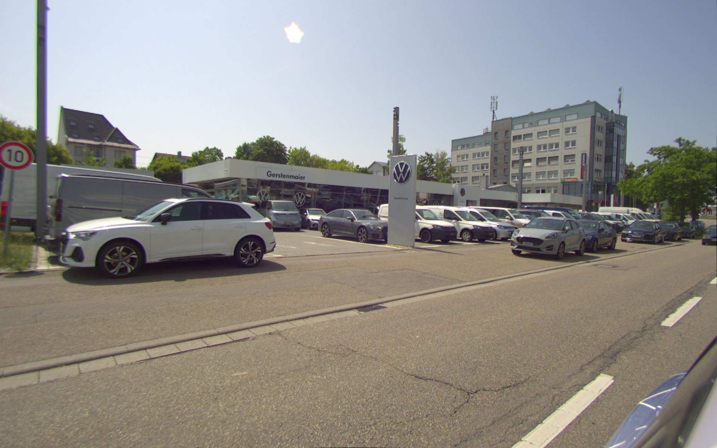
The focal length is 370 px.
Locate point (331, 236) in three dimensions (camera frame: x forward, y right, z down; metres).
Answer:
(19.35, -1.15, 0.85)

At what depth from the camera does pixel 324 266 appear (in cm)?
959

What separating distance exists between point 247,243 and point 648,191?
143 feet

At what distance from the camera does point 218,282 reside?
7.28 m

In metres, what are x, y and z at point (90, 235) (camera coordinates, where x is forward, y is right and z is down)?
(6.96, -4.94, 0.29)

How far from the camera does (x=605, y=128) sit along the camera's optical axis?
77.6 metres

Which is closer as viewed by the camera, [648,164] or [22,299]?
[22,299]

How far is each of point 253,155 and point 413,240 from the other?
6185 centimetres

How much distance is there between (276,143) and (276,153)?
10.0 feet

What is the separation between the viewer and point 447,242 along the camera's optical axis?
1843 cm

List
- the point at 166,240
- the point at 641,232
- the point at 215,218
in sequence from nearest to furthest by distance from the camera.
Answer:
the point at 166,240 < the point at 215,218 < the point at 641,232

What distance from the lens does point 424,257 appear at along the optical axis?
12.3 meters

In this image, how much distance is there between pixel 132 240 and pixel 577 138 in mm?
88438

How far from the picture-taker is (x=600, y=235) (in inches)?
676

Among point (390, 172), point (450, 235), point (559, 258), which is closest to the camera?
point (559, 258)

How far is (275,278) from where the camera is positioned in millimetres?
7839

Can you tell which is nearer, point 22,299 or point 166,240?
point 22,299

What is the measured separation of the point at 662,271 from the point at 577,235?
377cm

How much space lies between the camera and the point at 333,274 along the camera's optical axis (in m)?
8.56

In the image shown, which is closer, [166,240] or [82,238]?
[82,238]

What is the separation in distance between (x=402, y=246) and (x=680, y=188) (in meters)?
39.0

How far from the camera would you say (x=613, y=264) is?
42.1 feet

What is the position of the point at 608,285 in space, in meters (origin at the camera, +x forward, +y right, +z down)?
(8.60, 5.90, 1.46)
